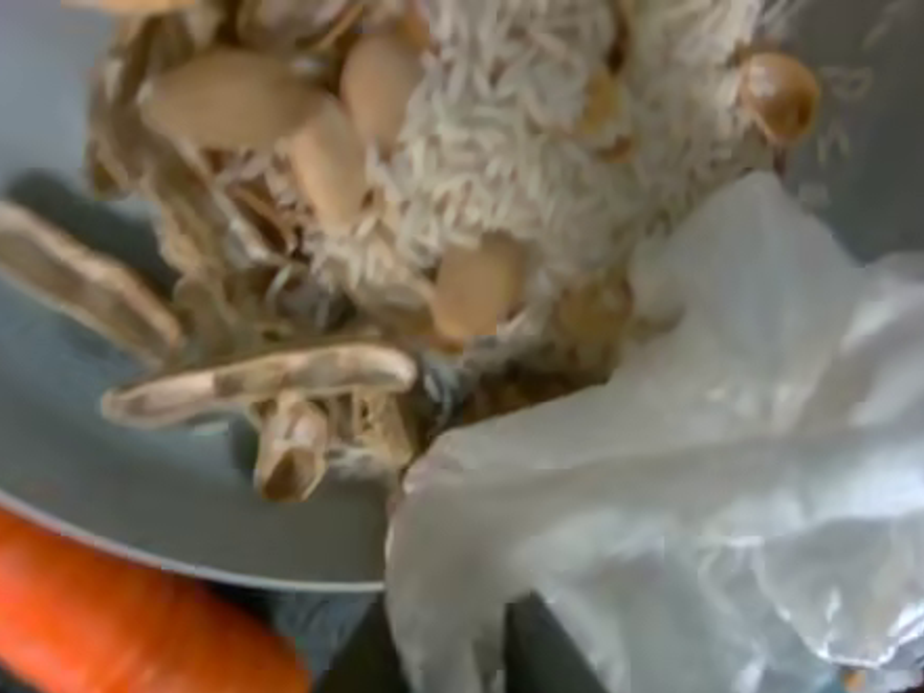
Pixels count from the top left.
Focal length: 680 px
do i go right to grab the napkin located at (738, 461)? Yes
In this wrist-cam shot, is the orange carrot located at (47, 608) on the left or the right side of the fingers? Left
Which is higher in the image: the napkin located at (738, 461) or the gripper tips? The napkin located at (738, 461)
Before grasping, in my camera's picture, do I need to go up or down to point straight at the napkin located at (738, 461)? Up
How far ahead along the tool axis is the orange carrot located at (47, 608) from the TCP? 2.1 cm
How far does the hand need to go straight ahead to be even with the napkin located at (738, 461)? 0.9 cm
